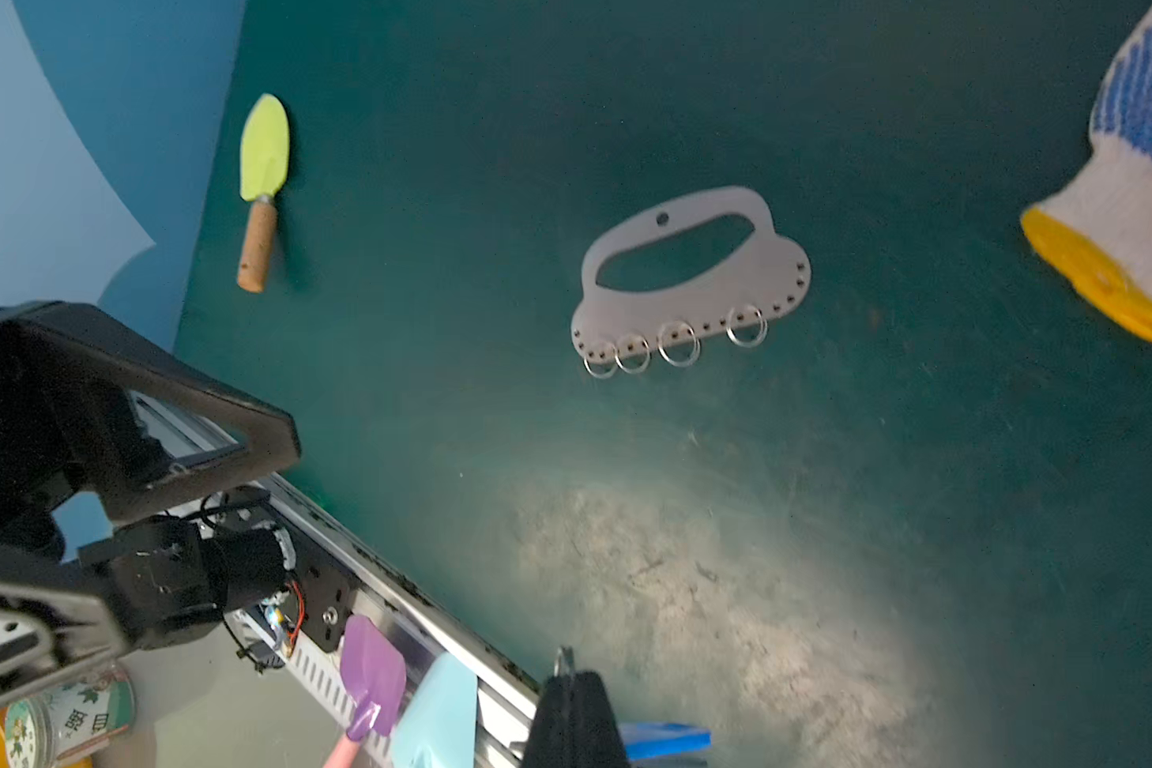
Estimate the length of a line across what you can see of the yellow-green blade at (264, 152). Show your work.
True span: about 9.7 cm
Endpoints: (263, 194), (267, 94)
Span in pixels = sqrt((267 - 263)^2 + (194 - 94)^2) = 100 px
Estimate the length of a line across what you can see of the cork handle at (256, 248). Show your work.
True span: about 9.3 cm
Endpoints: (249, 291), (265, 195)
Span in pixels = sqrt((265 - 249)^2 + (291 - 195)^2) = 97 px
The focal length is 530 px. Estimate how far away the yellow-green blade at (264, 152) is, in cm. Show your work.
Distance = focal length * true span / span in pixels = 530 * 9.7 / 100 = 51.4 cm
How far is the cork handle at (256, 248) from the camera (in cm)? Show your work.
Distance = focal length * true span / span in pixels = 530 * 9.3 / 97 = 50.8 cm
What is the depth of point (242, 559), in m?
0.45
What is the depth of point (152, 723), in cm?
61.0
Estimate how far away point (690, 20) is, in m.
0.33
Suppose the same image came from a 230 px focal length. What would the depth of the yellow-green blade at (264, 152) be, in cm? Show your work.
Distance = focal length * true span / span in pixels = 230 * 9.7 / 100 = 22.3 cm
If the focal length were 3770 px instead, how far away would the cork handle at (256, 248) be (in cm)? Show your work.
Distance = focal length * true span / span in pixels = 3770 * 9.3 / 97 = 361.5 cm
